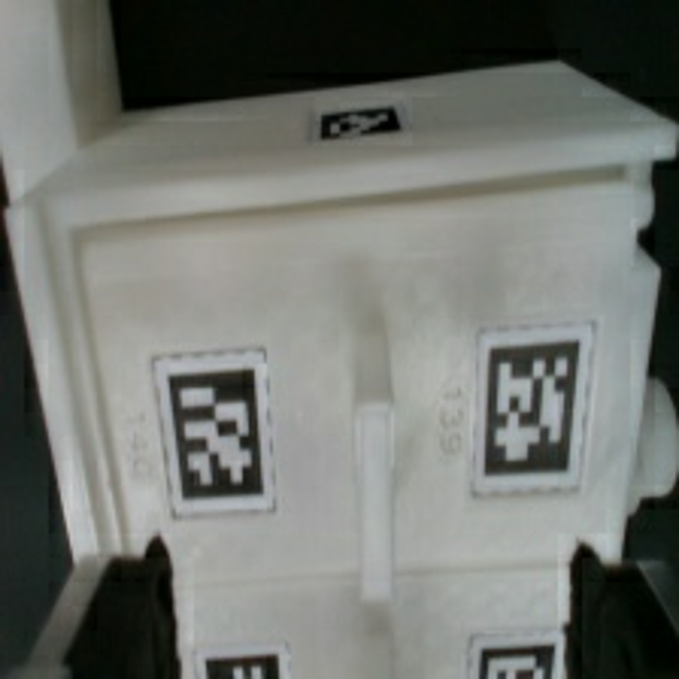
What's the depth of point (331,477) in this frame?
about 11.5 cm

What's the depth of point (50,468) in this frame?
about 17.9 cm

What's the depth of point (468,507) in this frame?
about 11.8 cm

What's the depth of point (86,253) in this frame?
about 10.1 cm

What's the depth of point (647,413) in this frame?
about 13.8 cm

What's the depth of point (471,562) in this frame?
about 12.2 cm

